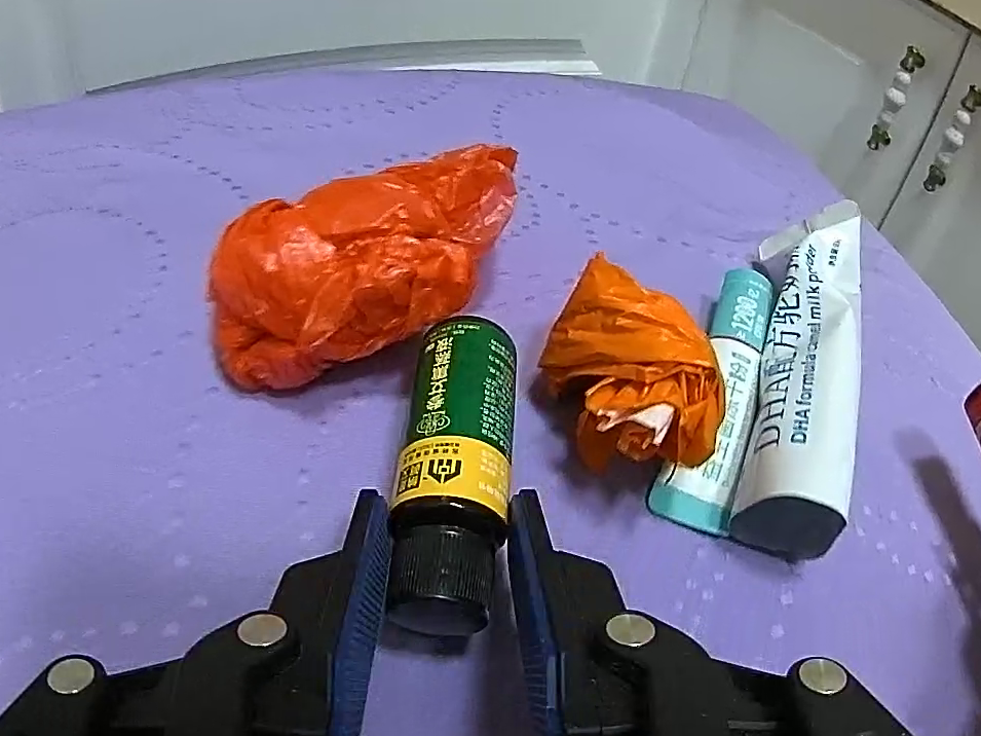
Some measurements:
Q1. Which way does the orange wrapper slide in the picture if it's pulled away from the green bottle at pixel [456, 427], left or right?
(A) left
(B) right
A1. (B)

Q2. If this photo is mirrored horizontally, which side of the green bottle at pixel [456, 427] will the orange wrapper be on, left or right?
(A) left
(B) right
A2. (A)

